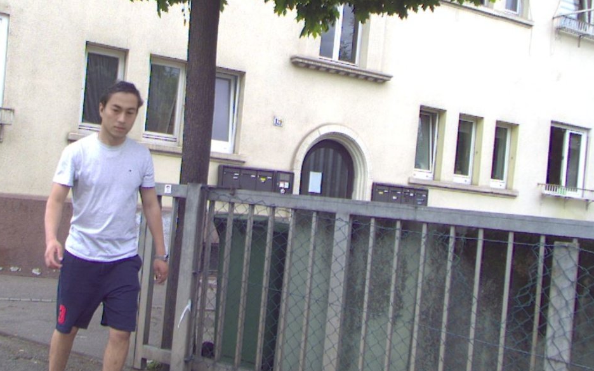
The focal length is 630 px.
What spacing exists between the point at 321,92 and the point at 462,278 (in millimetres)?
6457

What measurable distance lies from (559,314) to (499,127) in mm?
9143

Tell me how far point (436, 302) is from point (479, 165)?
8.26 m

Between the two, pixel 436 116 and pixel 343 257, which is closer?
pixel 343 257

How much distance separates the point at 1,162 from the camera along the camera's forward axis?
284 inches

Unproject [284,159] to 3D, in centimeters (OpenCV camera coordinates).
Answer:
(-19, -37, 924)

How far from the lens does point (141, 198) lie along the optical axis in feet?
10.9

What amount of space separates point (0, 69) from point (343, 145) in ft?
16.6

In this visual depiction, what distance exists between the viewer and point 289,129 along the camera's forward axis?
926cm

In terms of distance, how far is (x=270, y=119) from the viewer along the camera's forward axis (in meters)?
9.09

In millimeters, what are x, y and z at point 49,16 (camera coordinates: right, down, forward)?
(-3048, -2011, 7478)

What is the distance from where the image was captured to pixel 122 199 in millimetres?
3171

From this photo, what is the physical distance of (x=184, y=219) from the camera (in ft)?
13.4

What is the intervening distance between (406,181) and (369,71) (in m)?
1.85

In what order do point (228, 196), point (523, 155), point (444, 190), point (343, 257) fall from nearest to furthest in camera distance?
point (343, 257) → point (228, 196) → point (444, 190) → point (523, 155)

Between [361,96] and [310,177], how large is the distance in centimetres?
165

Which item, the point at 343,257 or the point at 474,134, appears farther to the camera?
the point at 474,134

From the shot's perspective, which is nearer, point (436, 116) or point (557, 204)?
point (436, 116)

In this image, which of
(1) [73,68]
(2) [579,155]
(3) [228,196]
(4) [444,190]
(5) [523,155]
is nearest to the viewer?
(3) [228,196]

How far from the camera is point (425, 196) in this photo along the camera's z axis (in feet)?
34.3

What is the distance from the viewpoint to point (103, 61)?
7.98 m

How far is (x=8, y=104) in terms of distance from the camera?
7268mm

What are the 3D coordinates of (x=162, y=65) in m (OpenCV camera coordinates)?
(-1.83, -1.58, 8.42)
